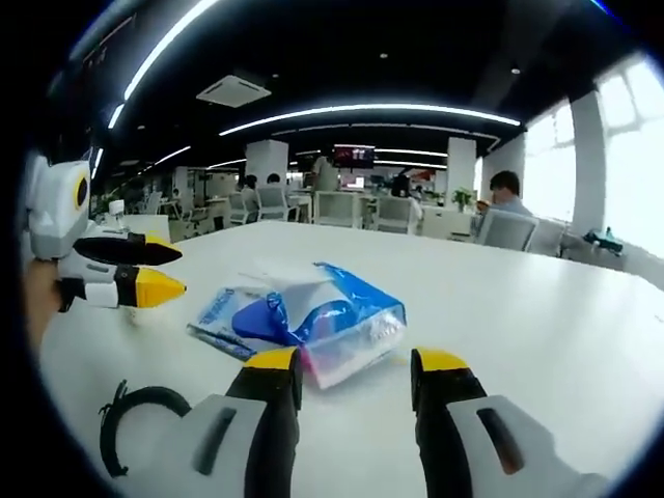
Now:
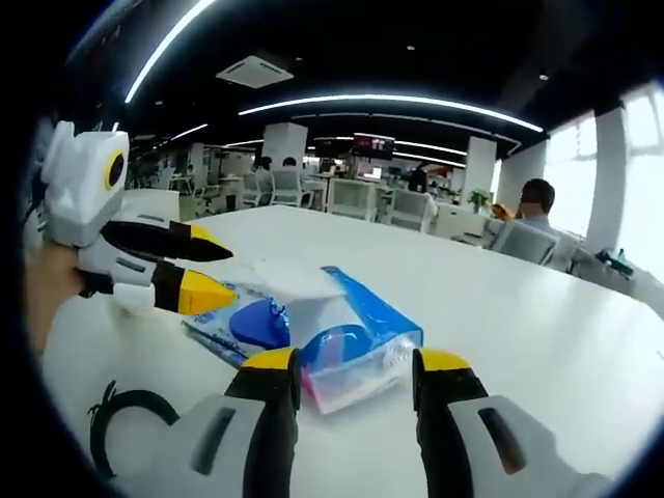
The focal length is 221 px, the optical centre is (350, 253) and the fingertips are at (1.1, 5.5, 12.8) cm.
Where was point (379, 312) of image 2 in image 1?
[363, 292]
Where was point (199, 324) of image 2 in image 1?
[204, 325]
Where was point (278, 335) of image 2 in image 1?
[276, 326]
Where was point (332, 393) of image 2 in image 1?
[329, 365]
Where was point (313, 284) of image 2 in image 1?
[302, 273]
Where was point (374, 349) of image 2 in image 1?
[360, 321]
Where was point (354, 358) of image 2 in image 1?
[344, 328]
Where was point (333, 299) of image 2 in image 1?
[321, 284]
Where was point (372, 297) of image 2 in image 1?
[358, 281]
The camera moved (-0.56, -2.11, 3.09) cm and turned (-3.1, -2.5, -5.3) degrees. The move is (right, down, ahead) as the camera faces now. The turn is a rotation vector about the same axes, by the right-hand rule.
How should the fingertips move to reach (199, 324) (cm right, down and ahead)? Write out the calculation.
In image 1: (204, 325)
Lens distortion: too large to triangulate
Depth ~ 20.1 cm
Right of the camera ~ -17.3 cm
Down from the camera ~ 8.1 cm
From the fingertips = (right, down, depth) - fingertips = (-17.3, 8.1, 20.1) - (1.1, 5.5, 12.8) = (-18.4, 2.6, 7.3) cm
If I closed now, would that point be between the fingertips? no
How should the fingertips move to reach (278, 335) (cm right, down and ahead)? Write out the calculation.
In image 1: (276, 326)
Lens distortion: small
Corrected for the turn = (276, 326) rotated by (3.1, 2.5, 5.3) degrees = (282, 306)
Disparity in y = 306 - 335 = -29 px
Pixels from centre = 306 - 253 = 53 px
Depth = (focal length * move down - pixels from centre * move ahead) / disparity = (221 * (-2.11) - 53 * 3.09) / (-29) = (-466.31 - 163.77) / (-29) = -630.08 / (-29) = 21.7 cm
Right of the camera ~ -7.7 cm
Down from the camera ~ 8.8 cm
From the fingertips = (right, down, depth) - fingertips = (-7.7, 8.8, 21.7) - (1.1, 5.5, 12.8) = (-8.8, 3.3, 8.9) cm
If I closed now, would that point be between the fingertips? no
